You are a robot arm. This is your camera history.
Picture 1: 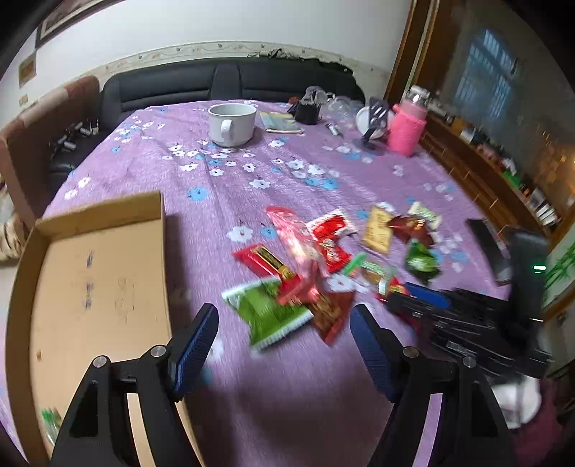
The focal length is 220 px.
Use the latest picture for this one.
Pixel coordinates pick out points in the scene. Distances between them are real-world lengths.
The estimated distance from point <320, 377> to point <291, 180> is 240 mm.
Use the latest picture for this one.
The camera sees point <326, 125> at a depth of 489 mm.
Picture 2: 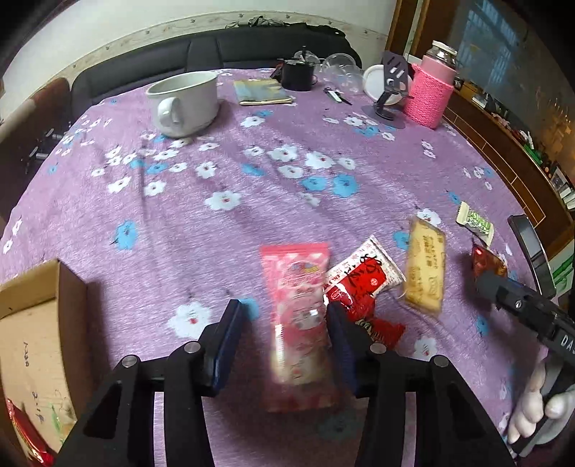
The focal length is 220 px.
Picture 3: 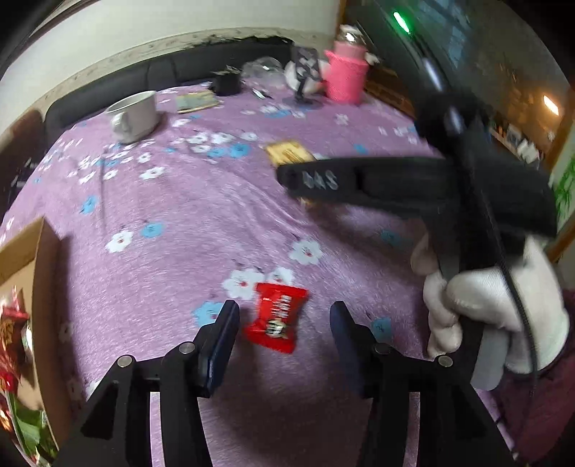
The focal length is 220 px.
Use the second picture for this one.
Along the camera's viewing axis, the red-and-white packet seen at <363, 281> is 127 mm out.
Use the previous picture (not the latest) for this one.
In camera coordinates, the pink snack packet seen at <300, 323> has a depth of 113 mm.
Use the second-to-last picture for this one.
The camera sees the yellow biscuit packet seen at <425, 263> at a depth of 143 mm.
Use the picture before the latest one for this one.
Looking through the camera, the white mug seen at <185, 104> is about 172 mm away.
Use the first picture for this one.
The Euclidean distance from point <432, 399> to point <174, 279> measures 284 mm.
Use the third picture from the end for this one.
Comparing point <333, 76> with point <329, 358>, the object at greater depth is point <333, 76>.
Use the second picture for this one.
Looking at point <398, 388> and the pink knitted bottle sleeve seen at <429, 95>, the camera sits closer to point <398, 388>.
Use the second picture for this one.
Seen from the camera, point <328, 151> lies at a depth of 210 mm.
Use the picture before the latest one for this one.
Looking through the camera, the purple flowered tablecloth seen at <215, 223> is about 153 mm away.
